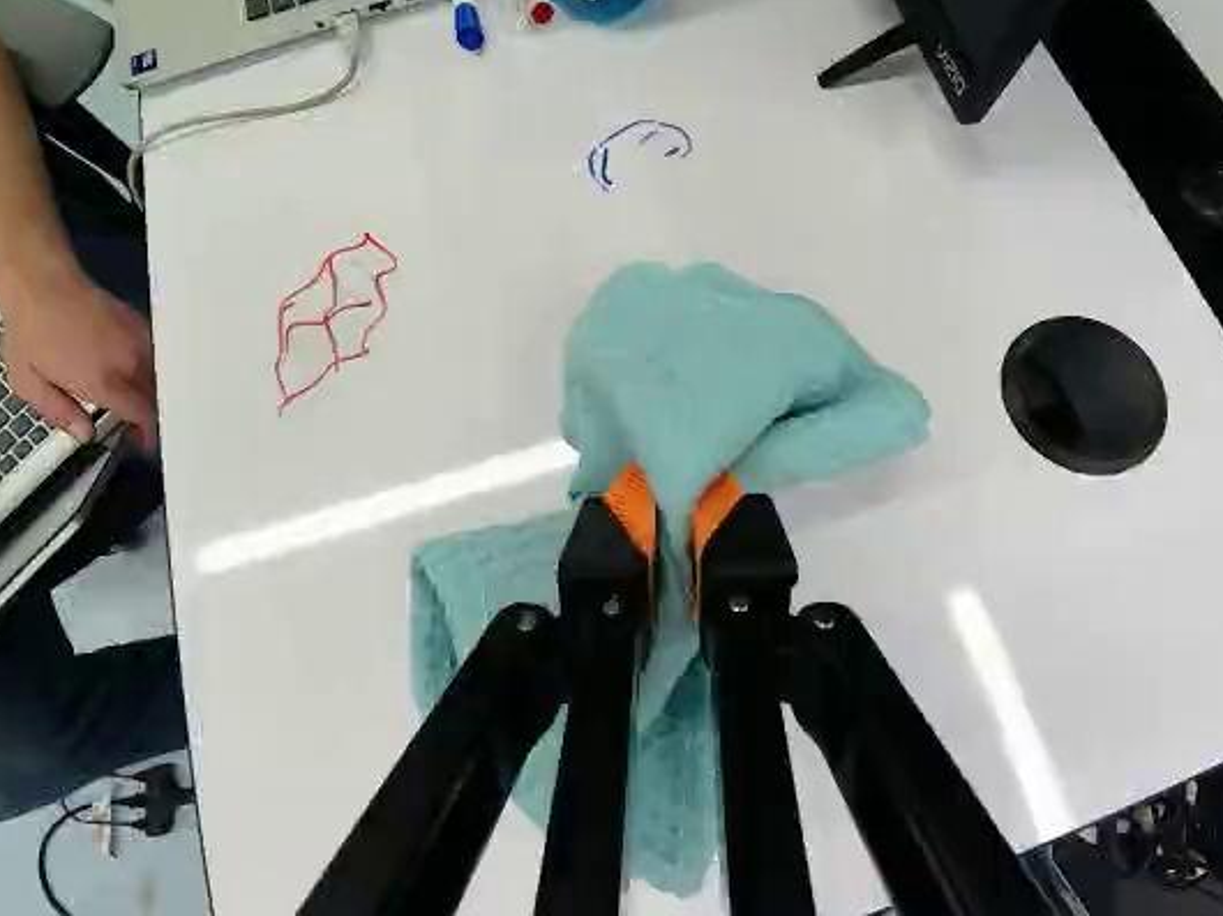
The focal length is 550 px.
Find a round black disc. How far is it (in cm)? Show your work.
Location: (1083, 398)
Edge pixels: (1002, 395), (1166, 395)
Size in the image = 1166 - 1002 = 164 px
Actual size: about 9.2 cm
Distance = focal length * actual size / size in the image = 550 * 9.2 / 164 = 30.9 cm
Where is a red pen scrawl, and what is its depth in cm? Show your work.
Location: (328, 317)
Edge pixels: (275, 378), (393, 254)
Size in the image = sqrt((393 - 275)^2 + (378 - 254)^2) = 171 px
Actual size: about 9.9 cm
Distance = focal length * actual size / size in the image = 550 * 9.9 / 171 = 31.8 cm
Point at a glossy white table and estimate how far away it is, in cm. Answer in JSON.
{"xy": [917, 605], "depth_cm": 27.7}
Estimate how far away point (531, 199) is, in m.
0.346
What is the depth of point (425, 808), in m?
0.087
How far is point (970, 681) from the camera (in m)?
0.267
